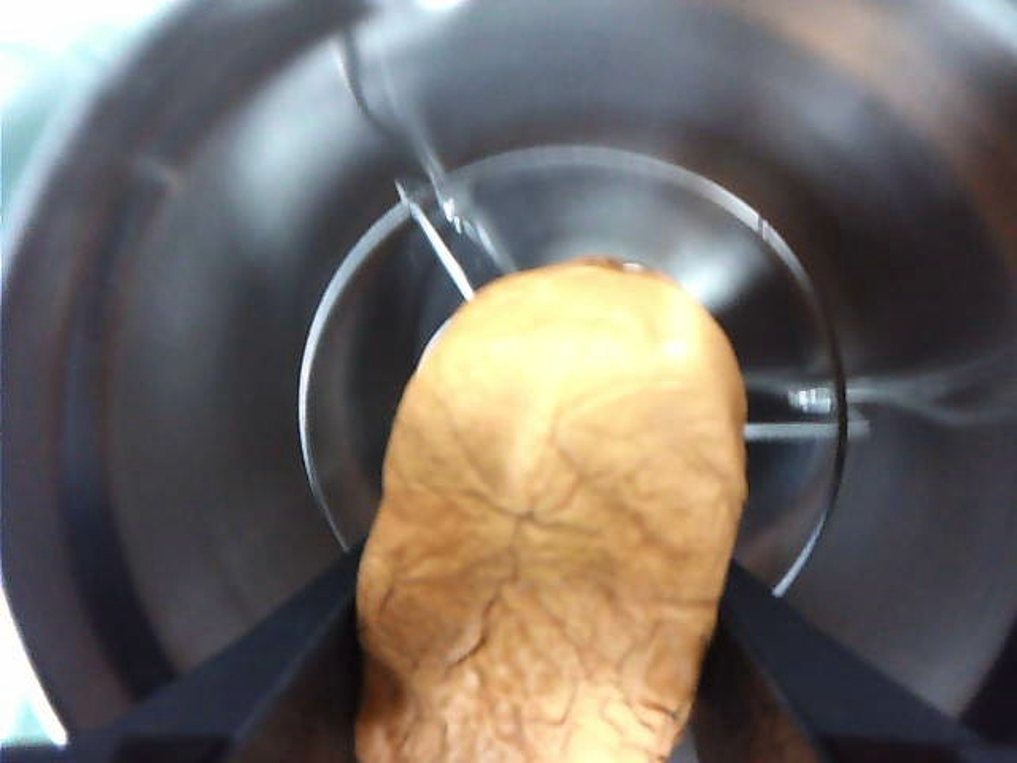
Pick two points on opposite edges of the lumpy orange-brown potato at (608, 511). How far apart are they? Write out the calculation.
True span ≈ 4.3 cm
Edges: (377, 511), (741, 511)
Span in pixels = 741 - 377 = 364 px
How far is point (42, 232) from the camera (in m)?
0.12
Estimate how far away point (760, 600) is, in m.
0.09
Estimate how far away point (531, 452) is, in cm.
7.5
